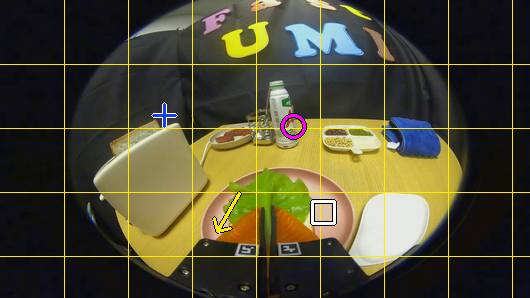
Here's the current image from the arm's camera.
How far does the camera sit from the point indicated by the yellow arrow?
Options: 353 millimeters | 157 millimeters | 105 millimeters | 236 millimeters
157 millimeters
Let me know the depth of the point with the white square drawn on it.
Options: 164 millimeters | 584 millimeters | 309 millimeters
164 millimeters
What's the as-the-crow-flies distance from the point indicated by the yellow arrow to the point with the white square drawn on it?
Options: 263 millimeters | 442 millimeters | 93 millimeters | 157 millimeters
157 millimeters
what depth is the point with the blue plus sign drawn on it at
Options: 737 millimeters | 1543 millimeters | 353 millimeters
737 millimeters
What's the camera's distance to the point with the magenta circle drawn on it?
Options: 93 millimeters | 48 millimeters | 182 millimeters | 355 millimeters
355 millimeters
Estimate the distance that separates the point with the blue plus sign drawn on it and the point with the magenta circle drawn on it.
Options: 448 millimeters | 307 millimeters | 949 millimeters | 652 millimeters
949 millimeters
